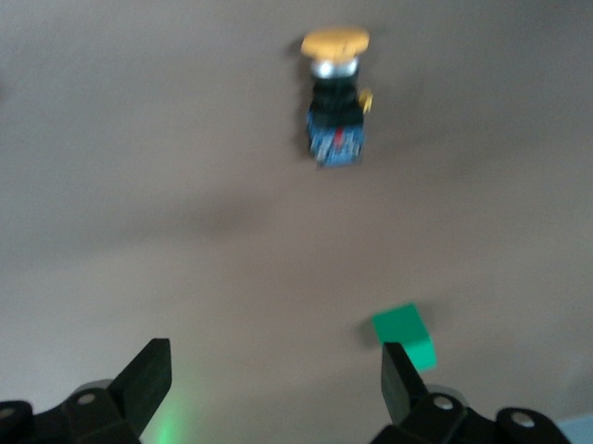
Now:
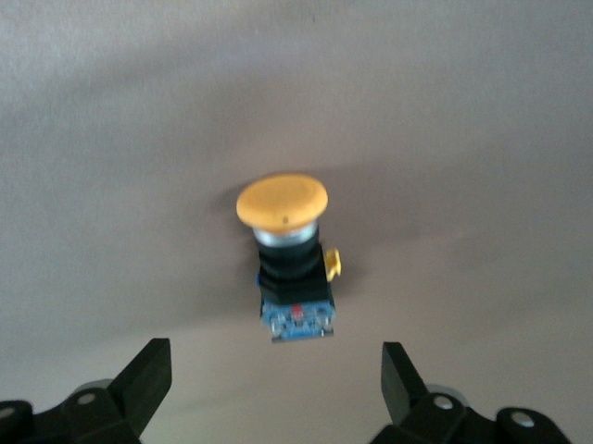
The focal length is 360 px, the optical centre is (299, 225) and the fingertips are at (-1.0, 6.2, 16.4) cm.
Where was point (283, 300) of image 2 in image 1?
[330, 123]
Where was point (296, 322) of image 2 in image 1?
[337, 149]
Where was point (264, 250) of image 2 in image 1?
[319, 82]
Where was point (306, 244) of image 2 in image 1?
[350, 78]
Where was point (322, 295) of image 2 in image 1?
[359, 122]
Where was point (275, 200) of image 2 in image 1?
[333, 36]
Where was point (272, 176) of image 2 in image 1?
[332, 24]
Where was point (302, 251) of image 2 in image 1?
[348, 83]
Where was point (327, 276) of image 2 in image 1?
[362, 109]
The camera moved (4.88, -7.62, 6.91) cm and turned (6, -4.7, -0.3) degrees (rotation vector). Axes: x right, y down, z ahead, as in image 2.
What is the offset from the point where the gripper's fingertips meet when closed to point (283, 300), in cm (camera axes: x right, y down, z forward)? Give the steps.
Match in image 1: (330, 123)
Lens distortion: small
Without the rotation = (330, 123) rotated by (-6, 4.7, 0.3) degrees = (359, 162)
Shift in y = 162 - 300 = -138 px
Pixels from centre = 162 - 225 = -63 px
Depth = (focal length × move down - pixels from centre × move ahead) / shift = (360 × (-7.62) - (-63) × 6.91) / (-138) = (-2743.2 - (-435.33)) / (-138) = -2307.87 / (-138) = 16.7 cm
Right of the camera = (x - centre x) × depth / focal length = (283 - 299) × 16.7 / 360 = -0.7 cm
Down from the camera = (y - centre y) × depth / focal length = (300 - 225) × 16.7 / 360 = 3.5 cm
From the fingertips = (right, down, depth) - fingertips = (-0.7, 3.5, 16.7) - (-1.0, 6.2, 16.4) = (0.3, -2.7, 0.3) cm
Between the fingers? no
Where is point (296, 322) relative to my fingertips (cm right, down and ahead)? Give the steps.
Match in image 1: (337, 149)
Lens distortion: small
Without the rotation = (337, 149) rotated by (-6, 4.7, 0.3) degrees = (367, 187)
Shift in y = 187 - 322 = -135 px
Pixels from centre = 187 - 225 = -38 px
Depth = (focal length × move down - pixels from centre × move ahead) / shift = (360 × (-7.62) - (-38) × 6.91) / (-135) = (-2743.2 - (-262.58)) / (-135) = -2480.62 / (-135) = 18.4 cm
Right of the camera = (x - centre x) × depth / focal length = (296 - 299) × 18.4 / 360 = -0.2 cm
Down from the camera = (y - centre y) × depth / focal length = (322 - 225) × 18.4 / 360 = 5.0 cm
From the fingertips = (right, down, depth) - fingertips = (-0.2, 5.0, 18.4) - (-1.0, 6.2, 16.4) = (0.8, -1.2, 2.0) cm
Between the fingers? no
